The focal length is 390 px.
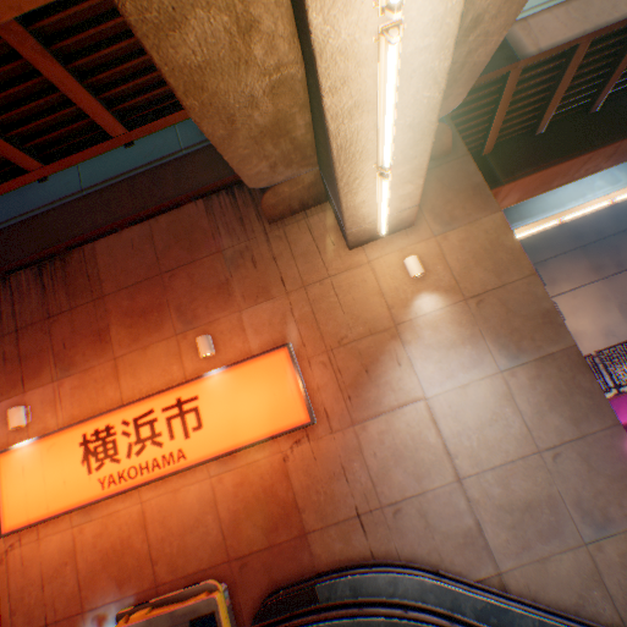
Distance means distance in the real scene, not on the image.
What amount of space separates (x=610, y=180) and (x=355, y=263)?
50.7ft

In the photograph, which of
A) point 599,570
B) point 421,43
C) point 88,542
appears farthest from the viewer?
point 88,542

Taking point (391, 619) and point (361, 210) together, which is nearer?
point (391, 619)

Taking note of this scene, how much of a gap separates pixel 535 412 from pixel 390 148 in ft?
18.1

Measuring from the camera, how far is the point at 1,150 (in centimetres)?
660

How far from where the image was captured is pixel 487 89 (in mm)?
9818

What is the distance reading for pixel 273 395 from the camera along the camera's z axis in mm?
7943

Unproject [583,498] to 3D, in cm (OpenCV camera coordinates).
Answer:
(465, 315, 700)

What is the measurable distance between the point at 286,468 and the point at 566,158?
39.5ft

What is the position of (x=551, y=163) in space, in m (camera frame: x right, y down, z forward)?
(7.37, -4.67, 11.76)

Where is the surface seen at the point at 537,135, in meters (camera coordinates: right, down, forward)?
(7.10, -5.68, 12.01)

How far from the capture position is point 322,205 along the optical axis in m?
8.80

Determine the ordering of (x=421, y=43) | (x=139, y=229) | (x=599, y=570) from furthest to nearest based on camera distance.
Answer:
1. (x=139, y=229)
2. (x=599, y=570)
3. (x=421, y=43)

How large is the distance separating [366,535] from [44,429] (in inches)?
279

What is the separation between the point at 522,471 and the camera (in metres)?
7.21

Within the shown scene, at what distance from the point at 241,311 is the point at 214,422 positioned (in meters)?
2.33

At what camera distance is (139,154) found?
32.5 ft

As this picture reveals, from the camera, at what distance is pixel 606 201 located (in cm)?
1748

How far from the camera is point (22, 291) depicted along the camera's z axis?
31.3 feet

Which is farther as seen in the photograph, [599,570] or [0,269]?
[0,269]

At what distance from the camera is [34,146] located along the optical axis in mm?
7222

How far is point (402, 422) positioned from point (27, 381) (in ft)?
27.3

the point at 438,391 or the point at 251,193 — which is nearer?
the point at 438,391
